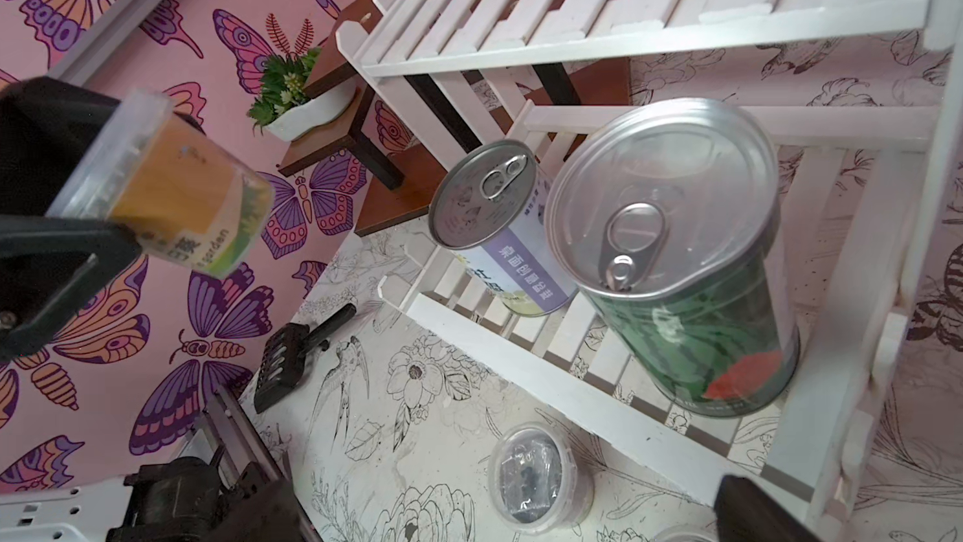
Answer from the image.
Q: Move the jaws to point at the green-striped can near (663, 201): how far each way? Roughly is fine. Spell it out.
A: Five centimetres to the right, four centimetres up
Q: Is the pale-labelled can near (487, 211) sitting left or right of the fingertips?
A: Left
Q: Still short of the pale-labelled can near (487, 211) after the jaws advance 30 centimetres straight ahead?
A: No
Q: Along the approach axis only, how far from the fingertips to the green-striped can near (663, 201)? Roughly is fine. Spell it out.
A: Seven centimetres
